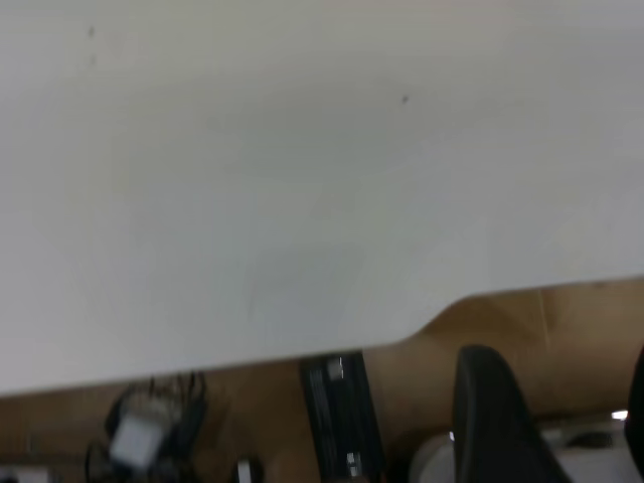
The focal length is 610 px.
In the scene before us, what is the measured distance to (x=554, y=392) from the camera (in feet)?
3.08

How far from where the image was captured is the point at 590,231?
358mm

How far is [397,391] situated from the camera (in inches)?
37.93

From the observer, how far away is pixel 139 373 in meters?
0.36

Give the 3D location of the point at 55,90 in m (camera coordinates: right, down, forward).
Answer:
(-0.176, -0.103, 0.402)

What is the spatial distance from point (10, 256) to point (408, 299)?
24.2 centimetres

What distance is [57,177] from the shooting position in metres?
0.39

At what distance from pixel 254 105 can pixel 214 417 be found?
29.14 inches

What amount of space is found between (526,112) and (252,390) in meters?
0.76

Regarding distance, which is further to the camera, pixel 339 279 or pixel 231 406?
pixel 231 406

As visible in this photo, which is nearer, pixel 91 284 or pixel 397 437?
pixel 91 284

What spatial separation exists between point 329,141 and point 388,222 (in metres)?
0.06

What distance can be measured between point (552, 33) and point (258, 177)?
0.20 m

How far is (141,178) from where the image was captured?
385 millimetres

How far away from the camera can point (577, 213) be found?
1.184ft

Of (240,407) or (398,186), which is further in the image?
(240,407)

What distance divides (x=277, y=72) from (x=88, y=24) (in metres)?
0.13

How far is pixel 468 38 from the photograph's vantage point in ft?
1.27

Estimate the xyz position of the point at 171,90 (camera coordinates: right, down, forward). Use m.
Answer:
(-0.101, -0.102, 0.396)

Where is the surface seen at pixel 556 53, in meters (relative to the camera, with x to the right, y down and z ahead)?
(0.140, -0.120, 0.382)

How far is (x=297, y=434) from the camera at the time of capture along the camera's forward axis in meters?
1.00
